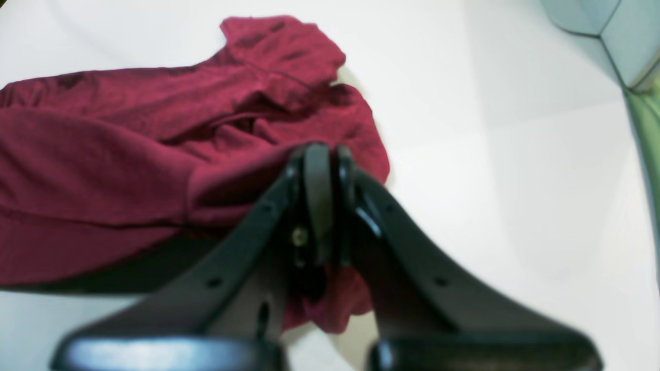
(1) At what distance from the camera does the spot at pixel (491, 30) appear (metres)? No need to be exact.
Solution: 0.38 metres.
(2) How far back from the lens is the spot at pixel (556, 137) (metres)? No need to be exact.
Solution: 0.29 metres.
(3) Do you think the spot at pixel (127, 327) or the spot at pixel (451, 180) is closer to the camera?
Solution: The spot at pixel (127, 327).
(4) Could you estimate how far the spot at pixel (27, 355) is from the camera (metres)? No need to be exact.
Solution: 0.19 metres.
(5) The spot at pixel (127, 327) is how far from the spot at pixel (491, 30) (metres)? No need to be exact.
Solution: 0.47 metres.
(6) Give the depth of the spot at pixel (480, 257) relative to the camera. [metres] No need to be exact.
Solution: 0.23 metres.
